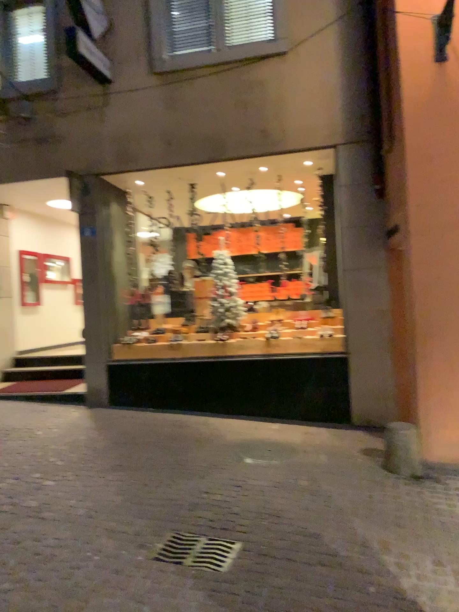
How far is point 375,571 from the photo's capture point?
9.61 feet

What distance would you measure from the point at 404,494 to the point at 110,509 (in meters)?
2.28

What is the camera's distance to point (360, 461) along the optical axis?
15.6 feet

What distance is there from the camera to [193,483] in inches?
163

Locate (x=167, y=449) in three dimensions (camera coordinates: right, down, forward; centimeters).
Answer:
(-59, 146, 493)

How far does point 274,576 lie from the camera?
9.27ft

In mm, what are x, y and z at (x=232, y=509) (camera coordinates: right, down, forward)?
(25, 1522, 3684)

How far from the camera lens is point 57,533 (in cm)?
325

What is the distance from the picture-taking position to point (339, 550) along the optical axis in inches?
124

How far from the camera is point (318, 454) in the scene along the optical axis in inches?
193

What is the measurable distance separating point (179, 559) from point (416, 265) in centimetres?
337

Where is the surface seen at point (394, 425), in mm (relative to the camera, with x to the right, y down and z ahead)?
(1540, 1171, 4715)

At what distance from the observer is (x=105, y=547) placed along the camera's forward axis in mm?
3107

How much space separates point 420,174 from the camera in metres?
4.82

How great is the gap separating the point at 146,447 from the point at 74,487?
1.08m
